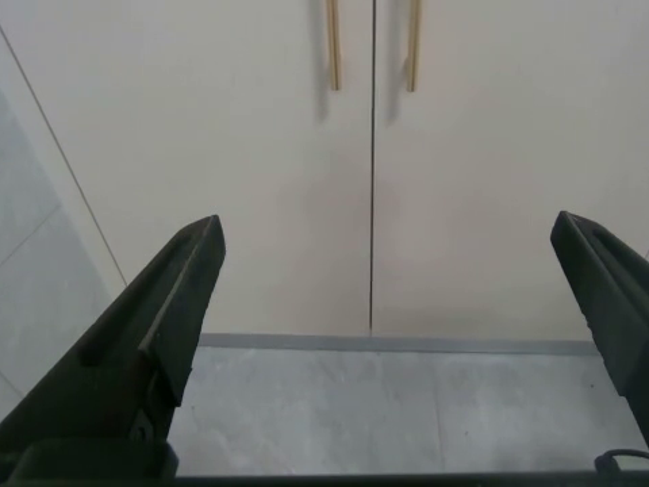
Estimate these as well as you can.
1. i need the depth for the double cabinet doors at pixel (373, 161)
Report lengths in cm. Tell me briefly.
The double cabinet doors at pixel (373, 161) lies at roughly 55.5 centimetres from the camera.
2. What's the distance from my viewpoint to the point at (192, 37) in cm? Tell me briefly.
From where the picture was taken, the point at (192, 37) is about 48.4 centimetres away.
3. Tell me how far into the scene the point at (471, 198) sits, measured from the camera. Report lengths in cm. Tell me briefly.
Seen from the camera, the point at (471, 198) lies at a depth of 57.4 centimetres.
